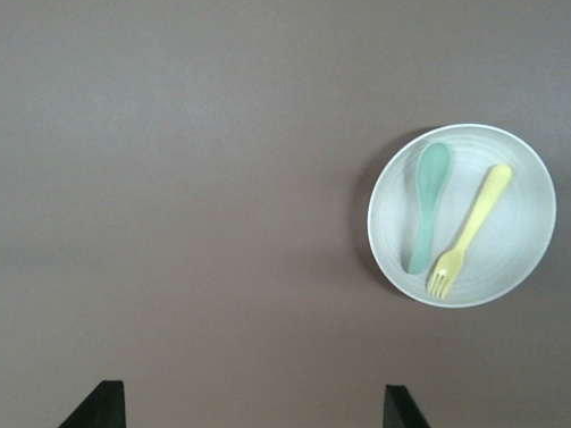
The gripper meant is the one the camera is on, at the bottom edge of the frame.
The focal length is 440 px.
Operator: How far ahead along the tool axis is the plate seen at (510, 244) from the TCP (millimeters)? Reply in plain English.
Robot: The forward offset of the plate seen at (510, 244) from the gripper's fingertips along the tool axis is 336 millimeters.
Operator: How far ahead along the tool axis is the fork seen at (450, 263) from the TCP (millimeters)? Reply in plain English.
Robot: The forward offset of the fork seen at (450, 263) from the gripper's fingertips along the tool axis is 335 millimeters.
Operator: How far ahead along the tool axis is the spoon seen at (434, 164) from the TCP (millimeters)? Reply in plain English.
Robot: The forward offset of the spoon seen at (434, 164) from the gripper's fingertips along the tool axis is 315 millimeters.
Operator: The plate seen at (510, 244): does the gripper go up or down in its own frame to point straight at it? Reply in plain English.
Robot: For pointing at the plate seen at (510, 244), the required vertical shift in gripper coordinates is up.
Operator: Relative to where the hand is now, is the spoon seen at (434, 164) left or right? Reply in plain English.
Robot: The spoon seen at (434, 164) lies to the gripper's right.
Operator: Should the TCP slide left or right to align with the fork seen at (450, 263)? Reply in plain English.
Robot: To line up with the fork seen at (450, 263), the gripper must shift right.
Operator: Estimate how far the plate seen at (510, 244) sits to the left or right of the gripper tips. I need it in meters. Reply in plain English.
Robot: The off-center distance of the plate seen at (510, 244) from the gripper centerline is 0.27 meters to the right.
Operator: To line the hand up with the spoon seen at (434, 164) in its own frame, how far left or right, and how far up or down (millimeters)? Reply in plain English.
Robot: To center the spoon seen at (434, 164) on the tool axis, the gripper moves 171 millimeters to the right and 119 millimeters up.
